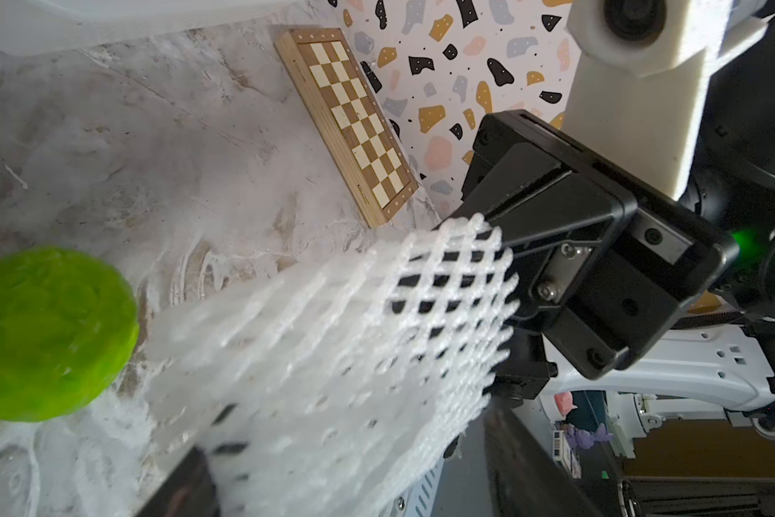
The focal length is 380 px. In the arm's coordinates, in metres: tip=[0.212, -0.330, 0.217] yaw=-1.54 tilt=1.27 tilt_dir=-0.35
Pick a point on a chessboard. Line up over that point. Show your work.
Chessboard: pixel (350, 125)
Spot straight below the gripper: (72, 463)
Offset right in the image ≈ 0.155 m
Offset up in the image ≈ 0.329 m
Image right, in the arm's axes = (cos(yaw), sin(yaw)) = (cos(-1.54), sin(-1.54)) = (0.031, -1.000)
Image up, in the arm's axes = (-sin(yaw), cos(yaw)) = (1.000, 0.031)
Move = offset right × image right + offset up × image up = 0.155 × (0.031, -1.000) + 0.329 × (1.000, 0.031) = (0.334, -0.145) m
New position = tip + move = (0.212, -0.330) + (0.334, -0.145) = (0.546, -0.475) m
Distance to move = √(0.334² + (-0.145)²) = 0.364 m
Lined up before moving (within 0.02 m)? 0.364 ≥ 0.02, so no
